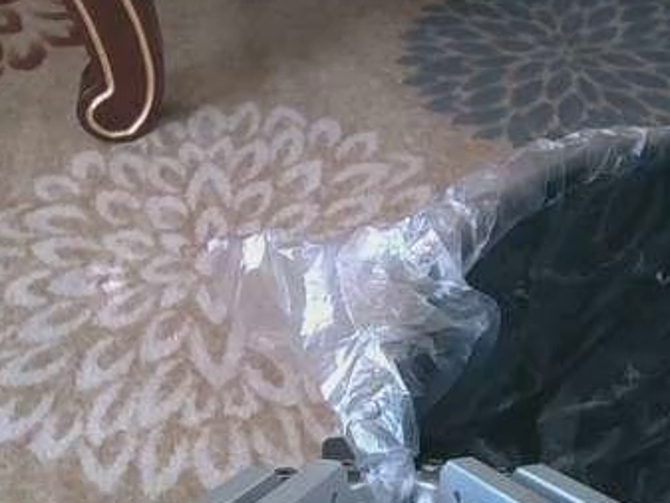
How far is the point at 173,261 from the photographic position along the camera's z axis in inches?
27.53

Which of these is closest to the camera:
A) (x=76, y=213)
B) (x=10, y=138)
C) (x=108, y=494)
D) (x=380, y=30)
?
(x=108, y=494)

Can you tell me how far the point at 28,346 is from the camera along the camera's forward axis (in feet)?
2.104

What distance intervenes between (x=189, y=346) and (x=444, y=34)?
50.8 cm

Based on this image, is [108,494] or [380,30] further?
[380,30]

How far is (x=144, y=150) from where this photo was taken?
808mm

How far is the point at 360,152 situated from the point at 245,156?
0.380 feet

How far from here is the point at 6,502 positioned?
548mm

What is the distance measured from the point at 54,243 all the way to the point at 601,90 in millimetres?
580

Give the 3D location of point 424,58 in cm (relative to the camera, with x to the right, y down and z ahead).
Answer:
(10.2, -21.8, 89.6)

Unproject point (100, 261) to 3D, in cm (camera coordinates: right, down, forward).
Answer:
(-20.9, 0.9, 70.3)

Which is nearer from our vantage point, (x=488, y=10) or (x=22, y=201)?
(x=22, y=201)

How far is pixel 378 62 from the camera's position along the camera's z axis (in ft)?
2.932

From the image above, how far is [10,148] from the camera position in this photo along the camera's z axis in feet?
2.684

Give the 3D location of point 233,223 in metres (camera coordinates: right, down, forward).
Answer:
(-0.093, -0.025, 0.728)

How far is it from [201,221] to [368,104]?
0.765 ft

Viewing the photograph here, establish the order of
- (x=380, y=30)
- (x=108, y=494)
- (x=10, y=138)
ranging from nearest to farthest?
(x=108, y=494), (x=10, y=138), (x=380, y=30)

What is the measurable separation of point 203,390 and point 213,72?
1.393ft

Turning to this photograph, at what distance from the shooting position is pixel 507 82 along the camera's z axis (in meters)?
0.860

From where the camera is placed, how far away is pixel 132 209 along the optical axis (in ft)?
2.454

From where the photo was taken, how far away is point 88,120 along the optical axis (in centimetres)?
79.7

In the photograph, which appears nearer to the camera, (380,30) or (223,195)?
(223,195)

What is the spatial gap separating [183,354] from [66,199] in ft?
0.759
